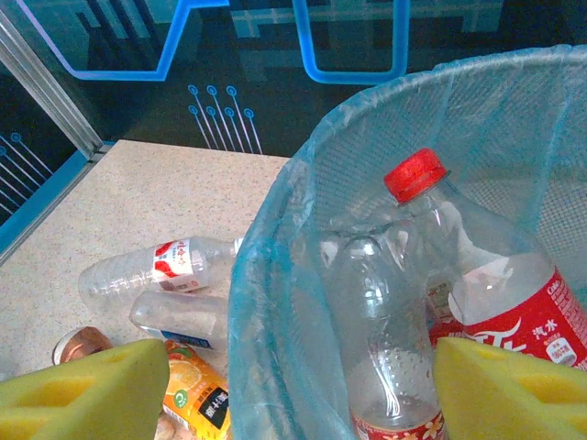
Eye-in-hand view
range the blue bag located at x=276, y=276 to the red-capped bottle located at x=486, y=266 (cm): 10.5
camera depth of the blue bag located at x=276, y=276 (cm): 15.1
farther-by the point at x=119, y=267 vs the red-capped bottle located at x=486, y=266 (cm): 28.2
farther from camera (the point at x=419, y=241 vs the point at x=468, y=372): point at x=419, y=241
